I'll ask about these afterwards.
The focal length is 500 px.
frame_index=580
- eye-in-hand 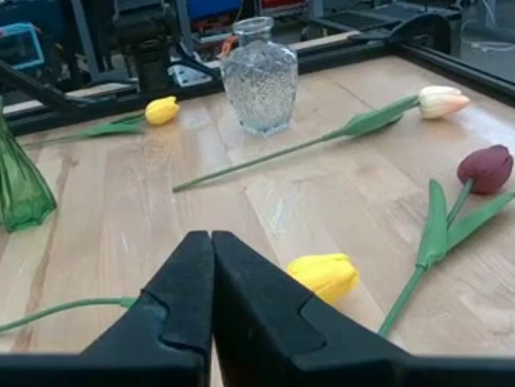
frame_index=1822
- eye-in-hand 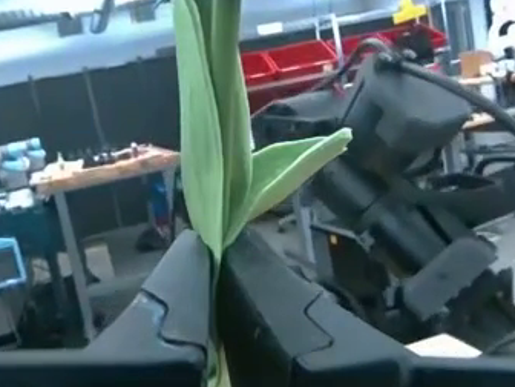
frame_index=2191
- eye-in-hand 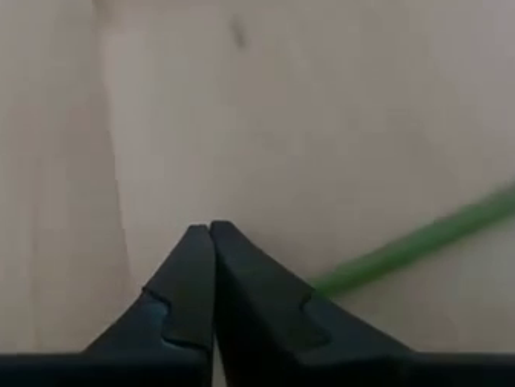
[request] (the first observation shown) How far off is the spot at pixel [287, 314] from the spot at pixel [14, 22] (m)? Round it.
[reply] I'd say 2.9 m.
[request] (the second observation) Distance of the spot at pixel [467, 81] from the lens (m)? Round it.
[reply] Approximately 4.0 m.
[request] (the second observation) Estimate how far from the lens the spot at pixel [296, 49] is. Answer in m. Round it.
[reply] Maybe 4.5 m.
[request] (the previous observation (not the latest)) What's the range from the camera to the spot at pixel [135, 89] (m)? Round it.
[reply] 4.1 m or so.
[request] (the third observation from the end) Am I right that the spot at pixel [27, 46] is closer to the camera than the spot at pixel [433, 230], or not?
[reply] No.
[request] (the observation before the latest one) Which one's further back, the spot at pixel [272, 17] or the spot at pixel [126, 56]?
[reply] Looks like the spot at pixel [272, 17].
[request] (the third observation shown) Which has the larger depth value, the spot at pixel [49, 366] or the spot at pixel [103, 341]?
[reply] the spot at pixel [103, 341]
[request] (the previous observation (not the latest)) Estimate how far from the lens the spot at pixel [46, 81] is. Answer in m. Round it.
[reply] Roughly 4.0 m.
